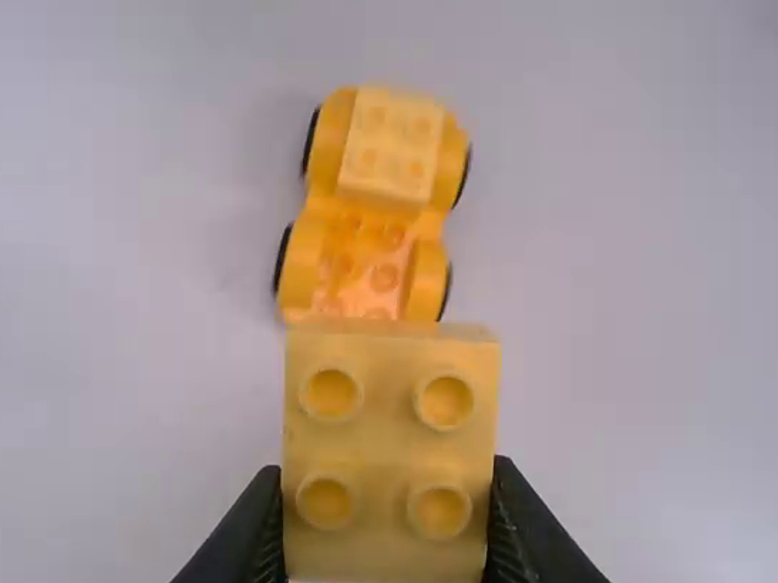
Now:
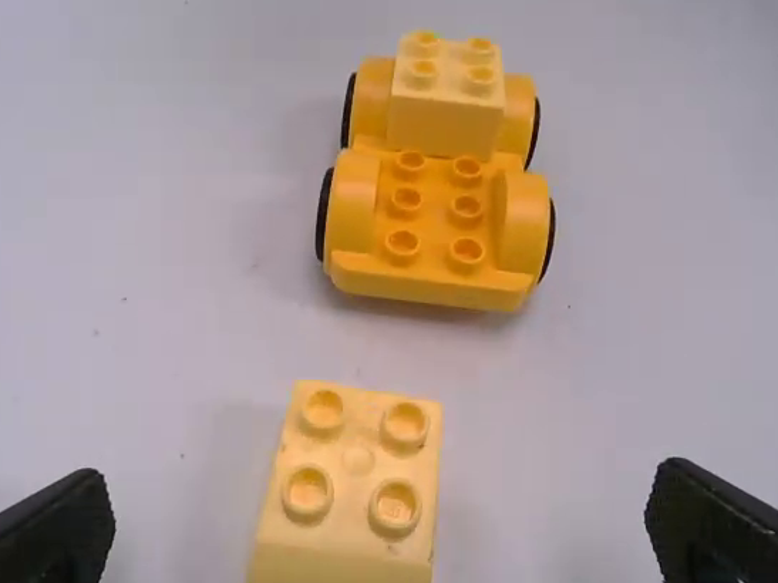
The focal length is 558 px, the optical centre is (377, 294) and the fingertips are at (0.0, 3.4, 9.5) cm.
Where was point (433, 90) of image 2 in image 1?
[374, 179]
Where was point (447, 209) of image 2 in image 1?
[372, 274]
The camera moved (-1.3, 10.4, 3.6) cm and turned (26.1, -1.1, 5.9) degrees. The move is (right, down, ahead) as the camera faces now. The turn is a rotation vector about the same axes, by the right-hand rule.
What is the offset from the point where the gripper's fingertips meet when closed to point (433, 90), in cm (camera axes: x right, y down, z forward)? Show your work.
In image 1: (374, 179)
Lens distortion: small
With the camera's turn undone = (374, 179) rotated by (-26.1, 1.1, -5.9) degrees = (386, 438)
Shift in y = 438 - 90 = 348 px
Pixels from centre = 438 - 294 = 144 px
Depth = (focal length × move down - pixels from centre × move ahead) / shift = (558 × 10.4 - 144 × 3.6) / 348 = (5803.2 - 518.4) / 348 = 5284.8 / 348 = 15.2 cm
Right of the camera = (x - centre x) × depth / focal length = (433 - 377) × 15.2 / 558 = 1.5 cm
Down from the camera = (y - centre y) × depth / focal length = (90 - 294) × 15.2 / 558 = -5.6 cm
Offset = (right, down, depth) - fingertips = (1.5, -5.6, 15.2) - (0.0, 3.4, 9.5) = (1.5, -9.0, 5.7) cm
Between the fingers? no
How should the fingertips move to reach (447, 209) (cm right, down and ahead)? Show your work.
In image 1: (372, 274)
Lens distortion: small
With the camera's turn undone = (372, 274) rotated by (-26.1, 1.1, -5.9) degrees = (395, 543)
Shift in y = 543 - 209 = 334 px
Pixels from centre = 543 - 294 = 249 px
Depth = (focal length × move down - pixels from centre × move ahead) / shift = (558 × 10.4 - 249 × 3.6) / 334 = (5803.2 - 896.4) / 334 = 4906.8 / 334 = 14.7 cm
Right of the camera = (x - centre x) × depth / focal length = (447 - 377) × 14.7 / 558 = 1.8 cm
Down from the camera = (y - centre y) × depth / focal length = (209 - 294) × 14.7 / 558 = -2.2 cm
Offset = (right, down, depth) - fingertips = (1.8, -2.2, 14.7) - (0.0, 3.4, 9.5) = (1.8, -5.6, 5.2) cm
Between the fingers? no
